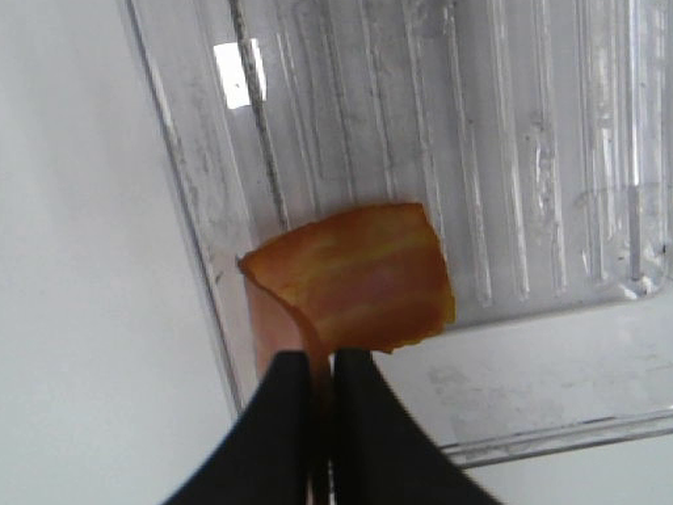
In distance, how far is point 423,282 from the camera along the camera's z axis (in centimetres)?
18.9

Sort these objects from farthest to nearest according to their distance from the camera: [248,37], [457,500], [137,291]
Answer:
1. [137,291]
2. [248,37]
3. [457,500]

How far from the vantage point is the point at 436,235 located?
0.19 m

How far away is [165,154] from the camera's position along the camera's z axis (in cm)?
17.6

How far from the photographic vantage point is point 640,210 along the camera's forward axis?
0.19 metres

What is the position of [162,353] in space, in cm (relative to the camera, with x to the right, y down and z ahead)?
(-5.3, 3.1, 19.8)

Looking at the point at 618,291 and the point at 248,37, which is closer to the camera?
the point at 248,37

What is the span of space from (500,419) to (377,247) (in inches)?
2.18

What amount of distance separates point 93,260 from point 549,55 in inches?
5.45

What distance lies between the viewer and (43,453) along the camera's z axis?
0.684 ft

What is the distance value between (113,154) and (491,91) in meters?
0.10

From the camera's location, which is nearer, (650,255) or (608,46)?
(608,46)

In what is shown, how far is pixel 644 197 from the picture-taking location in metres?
0.19

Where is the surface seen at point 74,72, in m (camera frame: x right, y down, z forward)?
(-0.069, -0.047, 0.167)

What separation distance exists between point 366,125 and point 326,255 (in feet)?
0.12

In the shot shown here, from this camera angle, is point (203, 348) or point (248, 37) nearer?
point (248, 37)

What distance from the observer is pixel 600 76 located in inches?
6.88

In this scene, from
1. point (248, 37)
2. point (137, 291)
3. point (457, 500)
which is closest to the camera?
point (457, 500)

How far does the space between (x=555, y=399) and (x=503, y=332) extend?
3.6 centimetres

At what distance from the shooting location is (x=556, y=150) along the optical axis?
181 mm

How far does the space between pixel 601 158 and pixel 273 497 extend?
14.6cm

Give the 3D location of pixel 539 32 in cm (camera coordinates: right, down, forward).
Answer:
(5.3, -5.8, 17.0)

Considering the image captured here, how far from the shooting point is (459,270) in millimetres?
193
